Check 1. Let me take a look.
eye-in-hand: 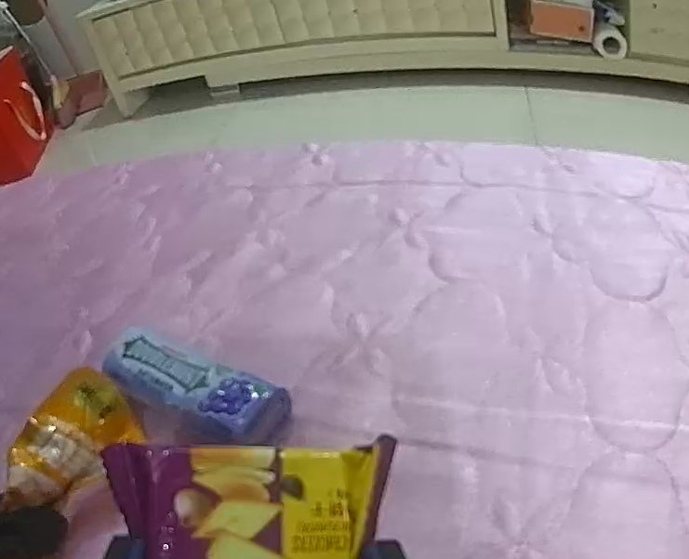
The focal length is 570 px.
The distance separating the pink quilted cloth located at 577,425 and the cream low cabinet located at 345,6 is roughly 135.2 cm.
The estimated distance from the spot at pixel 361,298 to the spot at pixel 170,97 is 158.6 cm.
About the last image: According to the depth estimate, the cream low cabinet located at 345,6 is 132.4 cm from the camera.
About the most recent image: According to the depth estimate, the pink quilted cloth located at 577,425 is 19.6 cm from the camera.
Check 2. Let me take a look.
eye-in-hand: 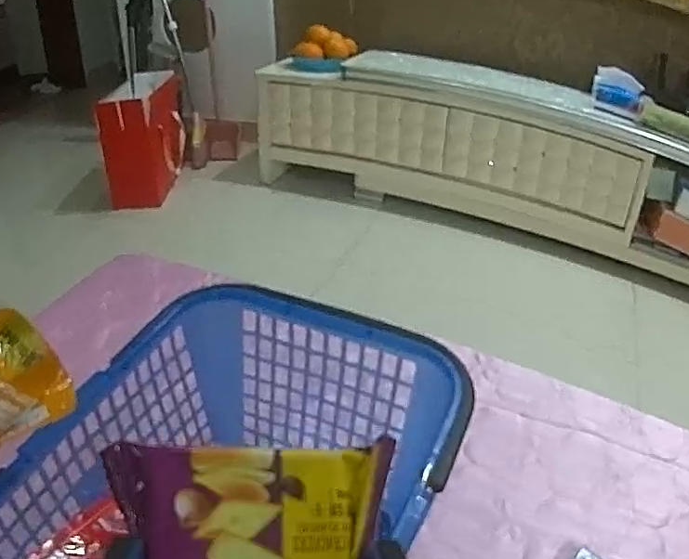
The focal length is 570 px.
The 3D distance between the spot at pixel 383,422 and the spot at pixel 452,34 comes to 167.2 cm.
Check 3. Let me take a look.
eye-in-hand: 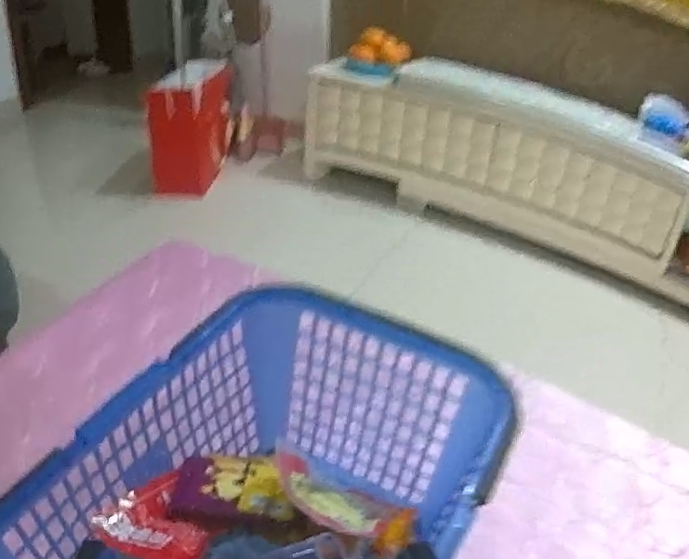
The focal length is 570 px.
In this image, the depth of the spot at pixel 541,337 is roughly 127.2 cm.
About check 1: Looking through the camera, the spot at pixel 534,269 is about 25.7 cm away.
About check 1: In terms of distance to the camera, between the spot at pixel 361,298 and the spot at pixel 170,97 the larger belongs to the spot at pixel 170,97.
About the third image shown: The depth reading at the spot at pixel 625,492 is 39.5 cm.
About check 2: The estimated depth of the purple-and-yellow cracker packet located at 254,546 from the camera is 11.0 cm.
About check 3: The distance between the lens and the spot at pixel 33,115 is 253.0 cm.
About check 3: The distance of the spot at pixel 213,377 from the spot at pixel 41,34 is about 433.3 cm.
